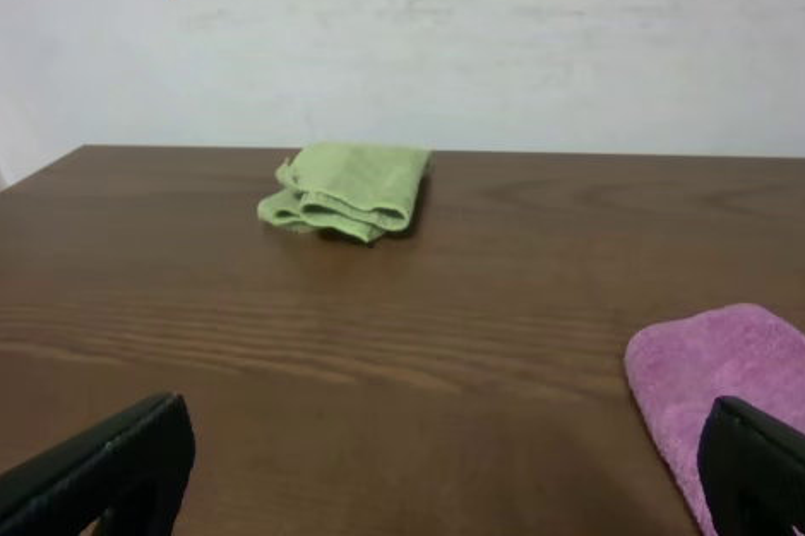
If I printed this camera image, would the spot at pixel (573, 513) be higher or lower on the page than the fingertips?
Lower

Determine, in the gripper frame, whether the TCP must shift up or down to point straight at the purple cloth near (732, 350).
Down

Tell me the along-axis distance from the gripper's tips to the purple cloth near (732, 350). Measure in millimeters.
198 mm

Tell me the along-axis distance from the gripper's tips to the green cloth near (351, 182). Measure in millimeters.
381 mm

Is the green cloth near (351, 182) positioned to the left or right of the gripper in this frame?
Left

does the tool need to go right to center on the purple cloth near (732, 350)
Yes

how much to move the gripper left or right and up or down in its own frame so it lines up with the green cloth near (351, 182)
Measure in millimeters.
77 mm to the left and 104 mm down

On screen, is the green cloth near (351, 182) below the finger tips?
No

